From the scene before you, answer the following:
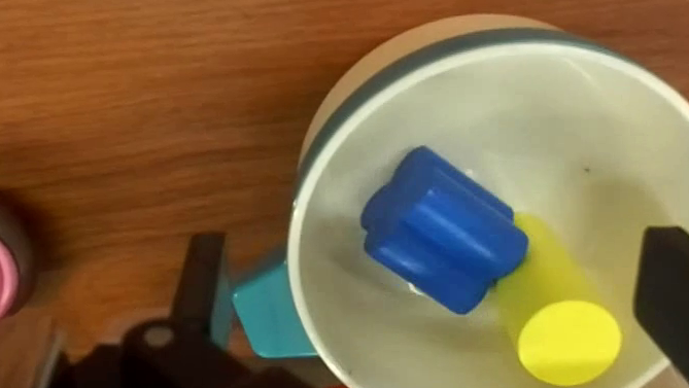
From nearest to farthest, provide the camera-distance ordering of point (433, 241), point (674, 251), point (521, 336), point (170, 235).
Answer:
point (674, 251)
point (521, 336)
point (433, 241)
point (170, 235)

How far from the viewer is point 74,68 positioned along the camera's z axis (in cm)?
25.0

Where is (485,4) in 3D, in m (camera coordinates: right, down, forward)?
(0.045, -0.061, 0.247)

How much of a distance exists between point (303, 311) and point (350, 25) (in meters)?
0.10

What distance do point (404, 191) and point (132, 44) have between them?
0.10 meters

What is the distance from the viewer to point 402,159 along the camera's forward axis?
0.25m

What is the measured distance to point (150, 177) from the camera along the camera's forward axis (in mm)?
266

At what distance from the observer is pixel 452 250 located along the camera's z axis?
0.24m

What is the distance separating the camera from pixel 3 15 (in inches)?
9.50

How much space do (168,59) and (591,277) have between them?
15.7 cm

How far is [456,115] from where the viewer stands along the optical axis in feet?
0.82

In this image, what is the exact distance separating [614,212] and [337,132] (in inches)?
4.12

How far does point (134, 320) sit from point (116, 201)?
0.05 meters

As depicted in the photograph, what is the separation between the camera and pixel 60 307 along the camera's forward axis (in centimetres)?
28.5

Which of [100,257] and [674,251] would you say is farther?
[100,257]

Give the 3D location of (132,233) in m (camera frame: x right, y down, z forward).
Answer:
(-0.078, 0.014, 0.274)

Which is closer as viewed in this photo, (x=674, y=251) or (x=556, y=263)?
(x=674, y=251)

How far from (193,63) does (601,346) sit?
15.3 cm

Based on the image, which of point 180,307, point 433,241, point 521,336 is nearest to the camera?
point 180,307

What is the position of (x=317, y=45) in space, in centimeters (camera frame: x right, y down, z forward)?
(-0.9, -4.9, 24.9)

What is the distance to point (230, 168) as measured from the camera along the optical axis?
0.27 meters

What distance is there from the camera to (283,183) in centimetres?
26.8

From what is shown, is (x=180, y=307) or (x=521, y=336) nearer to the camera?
(x=180, y=307)
